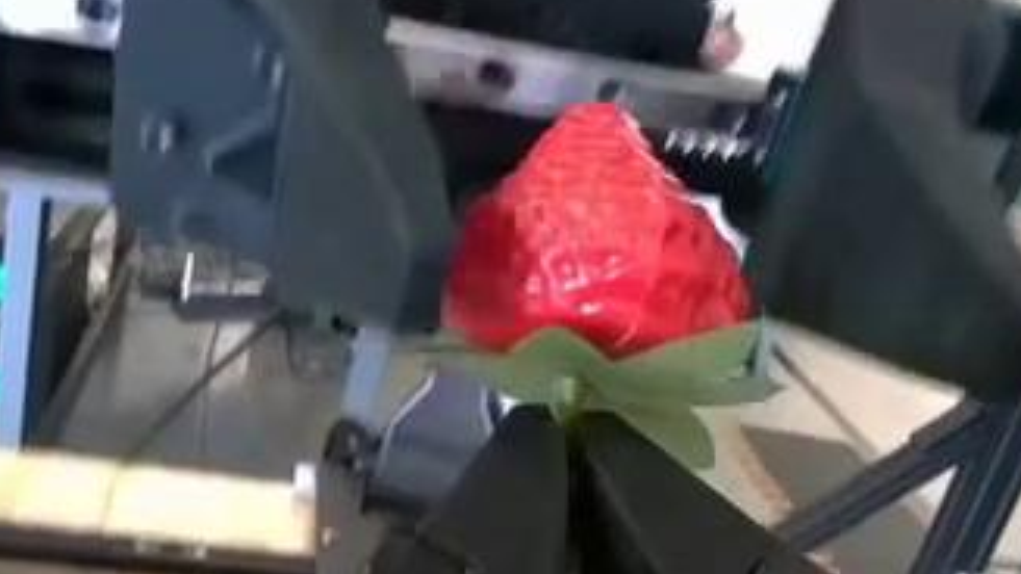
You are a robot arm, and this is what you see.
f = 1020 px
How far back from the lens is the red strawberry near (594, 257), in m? About 0.115 metres.
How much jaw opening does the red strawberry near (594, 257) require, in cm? About 3.0 centimetres.
